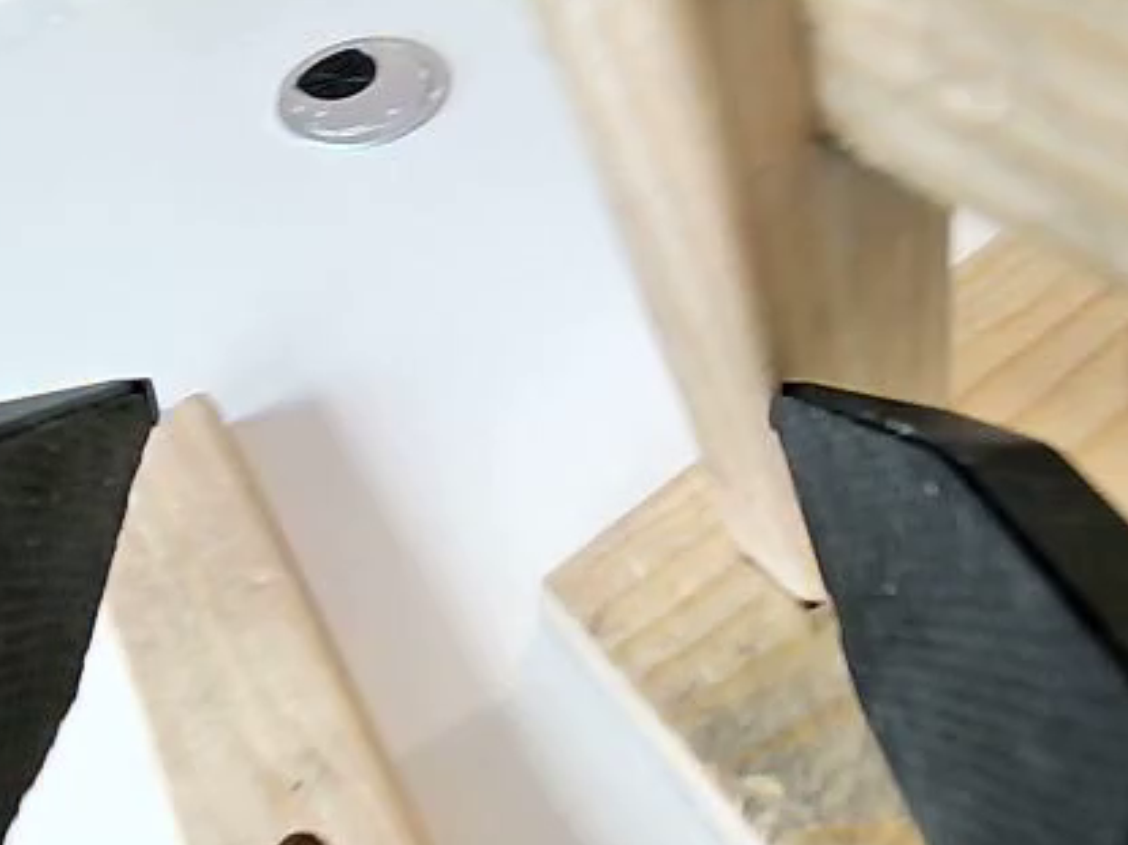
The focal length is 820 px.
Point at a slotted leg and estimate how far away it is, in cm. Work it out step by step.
Position in the image: (243, 726)
Edge pixels: (156, 747), (342, 663)
Span in pixels = sqrt((342 - 156)**2 + (747 - 663)**2) = 204 px
True span ~ 3.4 cm
Depth = focal length * true span / span in pixels = 820 * 3.4 / 204 = 13.7 cm
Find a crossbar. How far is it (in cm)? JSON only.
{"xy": [1088, 101], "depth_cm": 6.0}
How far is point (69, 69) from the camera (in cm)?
31.3
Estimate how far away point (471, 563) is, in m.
0.173
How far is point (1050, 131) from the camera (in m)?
0.064
